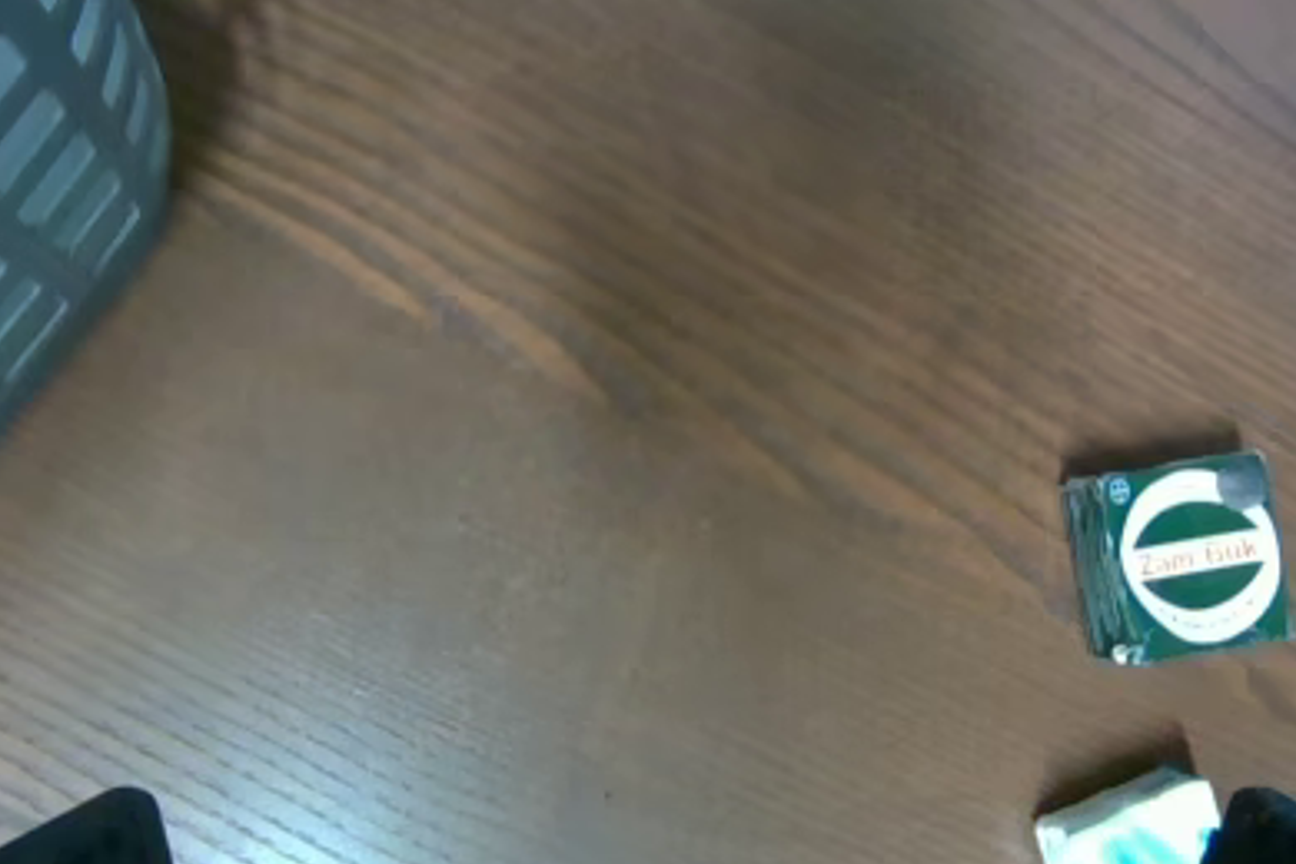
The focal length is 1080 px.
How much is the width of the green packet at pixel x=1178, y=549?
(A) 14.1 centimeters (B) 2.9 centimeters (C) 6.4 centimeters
(C) 6.4 centimeters
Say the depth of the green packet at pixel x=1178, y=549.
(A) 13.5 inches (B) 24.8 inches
(A) 13.5 inches
